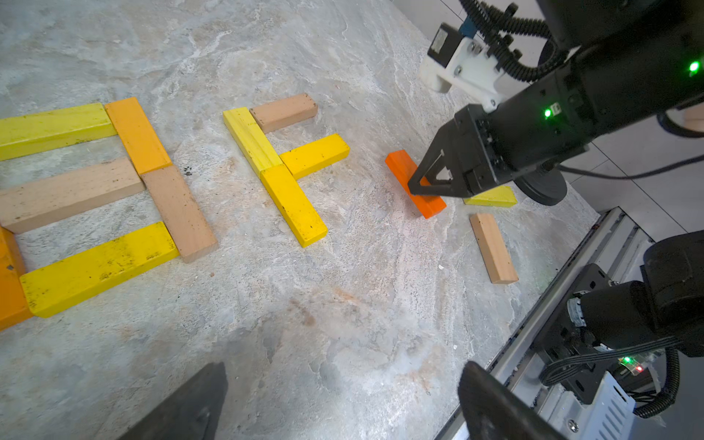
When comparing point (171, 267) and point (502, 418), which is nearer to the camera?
point (502, 418)

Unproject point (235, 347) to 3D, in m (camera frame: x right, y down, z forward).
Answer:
(-0.085, 0.087, 0.197)

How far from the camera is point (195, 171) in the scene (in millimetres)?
256

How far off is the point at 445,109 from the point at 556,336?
1.221 ft

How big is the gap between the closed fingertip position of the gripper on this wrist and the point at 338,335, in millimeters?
134

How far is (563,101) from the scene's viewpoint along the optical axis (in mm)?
174

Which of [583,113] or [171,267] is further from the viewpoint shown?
[171,267]

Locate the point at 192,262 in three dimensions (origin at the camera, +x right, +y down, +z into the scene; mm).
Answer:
(-130, 26, 216)

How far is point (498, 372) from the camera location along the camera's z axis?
0.820 ft

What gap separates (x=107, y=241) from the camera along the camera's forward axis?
20.5cm

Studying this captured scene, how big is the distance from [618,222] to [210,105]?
70.4 centimetres

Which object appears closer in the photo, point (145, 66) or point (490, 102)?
point (490, 102)

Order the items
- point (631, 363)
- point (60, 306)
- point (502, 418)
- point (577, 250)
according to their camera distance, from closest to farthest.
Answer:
1. point (502, 418)
2. point (60, 306)
3. point (631, 363)
4. point (577, 250)

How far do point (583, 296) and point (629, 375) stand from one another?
0.317 feet

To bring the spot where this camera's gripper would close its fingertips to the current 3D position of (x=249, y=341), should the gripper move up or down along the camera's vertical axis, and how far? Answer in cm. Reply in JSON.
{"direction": "down", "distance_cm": 3.4}

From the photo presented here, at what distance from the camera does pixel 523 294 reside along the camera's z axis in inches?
12.24

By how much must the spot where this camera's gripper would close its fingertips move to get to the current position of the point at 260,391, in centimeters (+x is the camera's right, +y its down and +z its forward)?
(-6.3, 6.5, 9.3)

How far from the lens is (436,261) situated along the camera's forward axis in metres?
0.291

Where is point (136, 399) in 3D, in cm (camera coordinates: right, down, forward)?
(-14.0, 10.7, 16.7)

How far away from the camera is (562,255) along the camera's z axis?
14.57 inches

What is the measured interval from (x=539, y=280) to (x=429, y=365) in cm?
21.5

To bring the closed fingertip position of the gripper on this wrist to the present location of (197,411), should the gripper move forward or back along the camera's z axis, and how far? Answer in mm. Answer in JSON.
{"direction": "back", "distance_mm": 21}

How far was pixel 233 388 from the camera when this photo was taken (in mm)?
185

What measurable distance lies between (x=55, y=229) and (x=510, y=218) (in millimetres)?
513

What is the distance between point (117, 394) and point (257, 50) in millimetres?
415

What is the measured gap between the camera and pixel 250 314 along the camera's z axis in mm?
211

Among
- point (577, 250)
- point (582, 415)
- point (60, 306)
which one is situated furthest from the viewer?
point (577, 250)
